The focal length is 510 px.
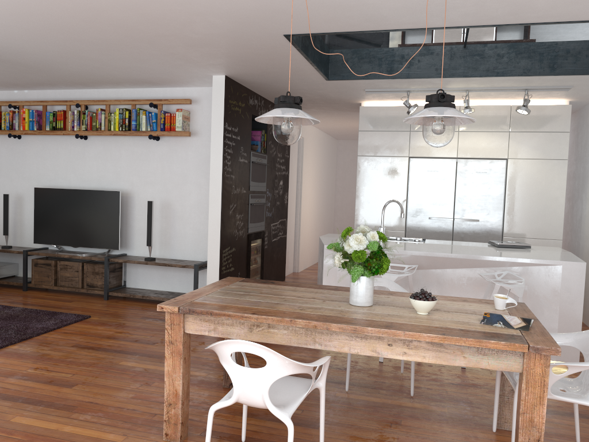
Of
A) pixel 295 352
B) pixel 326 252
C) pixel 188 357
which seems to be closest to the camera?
pixel 188 357

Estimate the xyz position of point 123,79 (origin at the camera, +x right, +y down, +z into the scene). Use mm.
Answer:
(-1887, -1562, 5643)

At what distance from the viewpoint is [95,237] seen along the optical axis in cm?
615

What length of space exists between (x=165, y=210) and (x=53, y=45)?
228 cm

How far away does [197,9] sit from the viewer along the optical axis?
333 cm

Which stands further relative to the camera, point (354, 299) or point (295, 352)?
point (295, 352)

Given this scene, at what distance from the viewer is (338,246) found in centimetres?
281

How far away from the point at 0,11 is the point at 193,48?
4.59ft

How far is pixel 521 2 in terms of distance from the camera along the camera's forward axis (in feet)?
9.83

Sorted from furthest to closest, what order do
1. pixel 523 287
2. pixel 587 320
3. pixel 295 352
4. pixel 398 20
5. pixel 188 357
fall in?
1. pixel 587 320
2. pixel 295 352
3. pixel 523 287
4. pixel 398 20
5. pixel 188 357

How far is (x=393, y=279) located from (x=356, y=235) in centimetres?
156

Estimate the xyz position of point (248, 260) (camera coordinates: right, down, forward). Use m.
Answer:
(-0.55, 0.47, 6.11)

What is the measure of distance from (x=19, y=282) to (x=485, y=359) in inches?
232

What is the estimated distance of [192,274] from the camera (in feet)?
19.8

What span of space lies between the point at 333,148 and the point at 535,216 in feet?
17.9

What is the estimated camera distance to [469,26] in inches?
136

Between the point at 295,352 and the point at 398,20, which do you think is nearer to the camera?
the point at 398,20

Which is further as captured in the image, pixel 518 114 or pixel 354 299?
pixel 518 114

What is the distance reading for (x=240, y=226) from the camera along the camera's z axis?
584 cm

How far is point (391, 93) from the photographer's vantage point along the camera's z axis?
5.65 meters

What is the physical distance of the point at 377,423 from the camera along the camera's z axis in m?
3.00

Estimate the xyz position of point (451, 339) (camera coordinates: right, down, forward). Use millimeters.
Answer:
(692, 520, 2245)

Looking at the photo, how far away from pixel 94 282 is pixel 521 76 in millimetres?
5142
